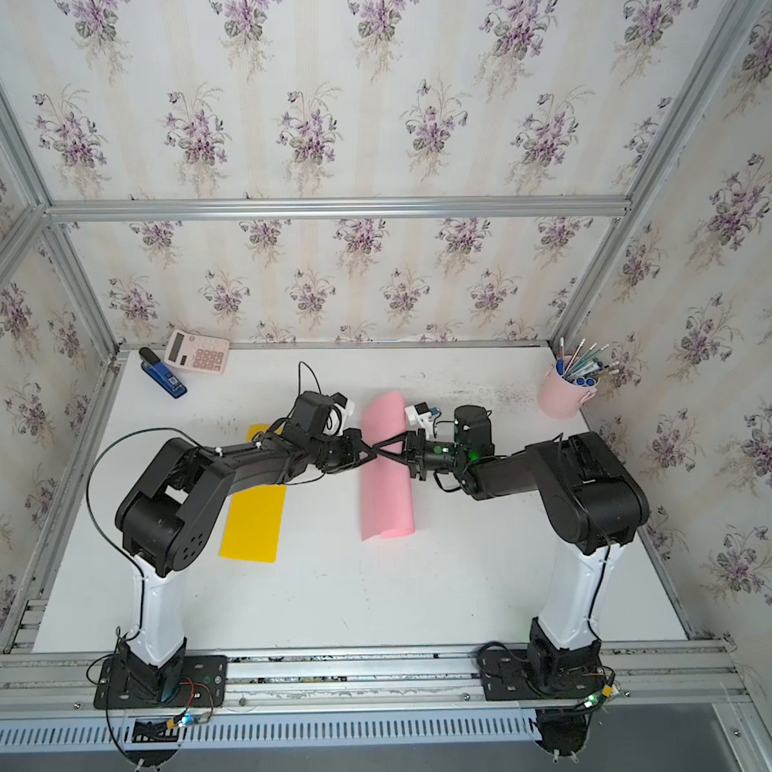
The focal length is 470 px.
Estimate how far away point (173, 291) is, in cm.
113.9
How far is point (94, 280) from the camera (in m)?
1.095
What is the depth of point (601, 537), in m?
0.547
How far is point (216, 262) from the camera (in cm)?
108.4
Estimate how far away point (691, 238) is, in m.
0.850
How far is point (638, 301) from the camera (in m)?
0.992
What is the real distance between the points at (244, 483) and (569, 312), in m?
0.985
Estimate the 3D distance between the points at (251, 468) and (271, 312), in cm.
64.4
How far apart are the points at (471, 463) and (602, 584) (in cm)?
28.4
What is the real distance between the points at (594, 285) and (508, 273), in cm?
19.9
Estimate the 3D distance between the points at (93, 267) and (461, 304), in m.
0.886
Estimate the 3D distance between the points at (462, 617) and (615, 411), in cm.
59.6
